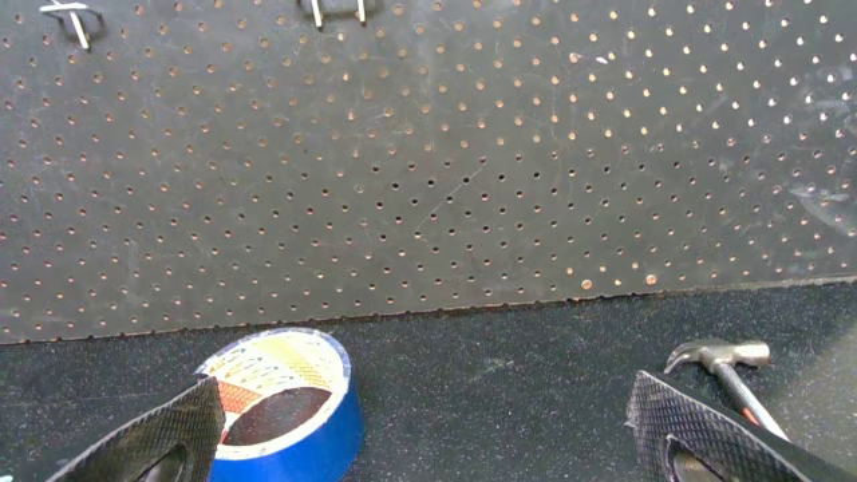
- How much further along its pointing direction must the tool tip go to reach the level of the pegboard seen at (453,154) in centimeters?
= 23.1
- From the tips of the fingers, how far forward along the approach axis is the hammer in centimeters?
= 14.2
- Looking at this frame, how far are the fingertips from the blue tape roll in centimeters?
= 14.4
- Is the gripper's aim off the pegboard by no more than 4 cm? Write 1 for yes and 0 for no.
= 1
